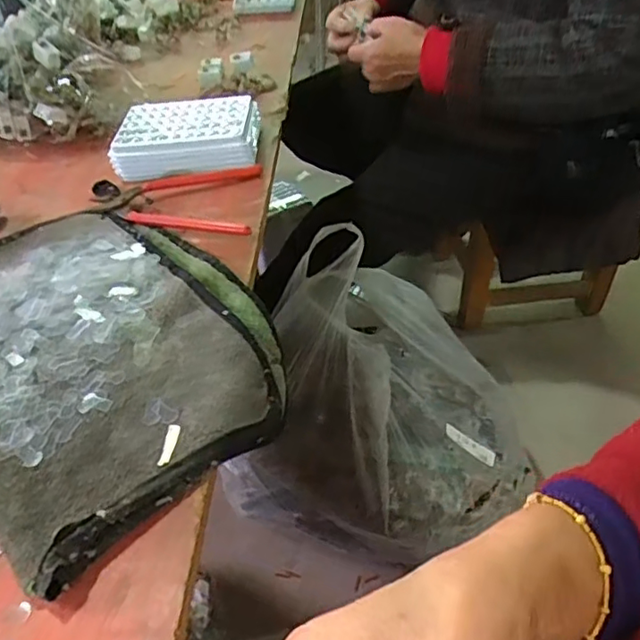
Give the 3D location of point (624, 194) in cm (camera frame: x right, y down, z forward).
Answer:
(47.8, -19.7, 92.7)

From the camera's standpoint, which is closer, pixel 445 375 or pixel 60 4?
pixel 60 4

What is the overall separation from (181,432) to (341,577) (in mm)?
590

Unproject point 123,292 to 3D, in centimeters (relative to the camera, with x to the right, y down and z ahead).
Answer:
(-13.5, -1.9, 40.7)

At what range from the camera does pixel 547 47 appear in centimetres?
66.2

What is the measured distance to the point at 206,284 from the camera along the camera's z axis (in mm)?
405

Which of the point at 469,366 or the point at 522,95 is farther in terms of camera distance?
the point at 469,366

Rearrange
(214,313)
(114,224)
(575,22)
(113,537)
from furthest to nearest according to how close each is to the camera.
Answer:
(575,22)
(114,224)
(214,313)
(113,537)

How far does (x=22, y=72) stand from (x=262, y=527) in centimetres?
62.2

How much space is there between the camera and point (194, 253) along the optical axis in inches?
17.35

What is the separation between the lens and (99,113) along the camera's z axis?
594 mm

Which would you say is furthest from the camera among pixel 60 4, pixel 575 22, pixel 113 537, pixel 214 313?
pixel 575 22

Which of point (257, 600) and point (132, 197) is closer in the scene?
point (132, 197)

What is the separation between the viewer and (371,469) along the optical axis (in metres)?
0.69

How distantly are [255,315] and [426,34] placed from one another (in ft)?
1.57

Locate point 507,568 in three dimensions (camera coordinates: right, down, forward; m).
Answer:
(0.065, 0.087, 0.205)

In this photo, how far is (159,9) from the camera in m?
0.87

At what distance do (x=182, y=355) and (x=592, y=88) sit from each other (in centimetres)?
53.8

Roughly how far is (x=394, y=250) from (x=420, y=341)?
210 mm

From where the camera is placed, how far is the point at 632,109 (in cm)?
71.8

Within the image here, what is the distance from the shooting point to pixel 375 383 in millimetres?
719

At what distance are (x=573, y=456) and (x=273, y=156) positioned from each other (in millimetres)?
711

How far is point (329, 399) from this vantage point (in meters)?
0.77
